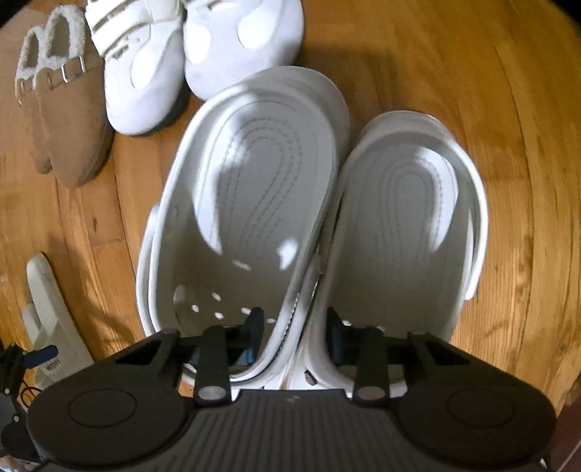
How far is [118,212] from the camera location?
0.788 ft

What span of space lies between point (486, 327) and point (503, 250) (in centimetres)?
7.6

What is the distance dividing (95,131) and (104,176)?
0.180 feet

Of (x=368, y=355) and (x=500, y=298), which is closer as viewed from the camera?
(x=368, y=355)

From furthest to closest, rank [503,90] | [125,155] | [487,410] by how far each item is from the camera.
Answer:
[125,155] > [503,90] > [487,410]

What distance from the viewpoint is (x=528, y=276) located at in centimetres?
19.5

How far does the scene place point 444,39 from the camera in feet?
0.54

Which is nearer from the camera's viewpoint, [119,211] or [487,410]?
[487,410]

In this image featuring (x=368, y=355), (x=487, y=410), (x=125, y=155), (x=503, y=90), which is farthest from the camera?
(x=125, y=155)

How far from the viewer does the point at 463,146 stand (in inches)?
7.31

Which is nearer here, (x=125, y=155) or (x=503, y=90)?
(x=503, y=90)

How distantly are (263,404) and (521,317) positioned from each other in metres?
0.28

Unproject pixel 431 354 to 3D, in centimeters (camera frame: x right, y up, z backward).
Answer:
(4.4, -3.4, -7.5)

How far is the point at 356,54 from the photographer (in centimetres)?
18.4

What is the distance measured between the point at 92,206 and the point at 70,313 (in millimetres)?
174

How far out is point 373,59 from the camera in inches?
7.19

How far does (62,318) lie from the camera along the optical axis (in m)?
0.28

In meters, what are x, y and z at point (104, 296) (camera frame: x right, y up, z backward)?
(-0.223, -0.057, -0.264)

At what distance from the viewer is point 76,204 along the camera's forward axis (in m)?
0.25

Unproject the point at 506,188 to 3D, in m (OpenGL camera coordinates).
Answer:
(0.187, 0.052, -0.185)

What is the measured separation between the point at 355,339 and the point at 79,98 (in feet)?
1.23

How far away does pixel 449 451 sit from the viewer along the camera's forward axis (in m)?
0.03

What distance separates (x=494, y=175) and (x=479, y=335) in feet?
0.49
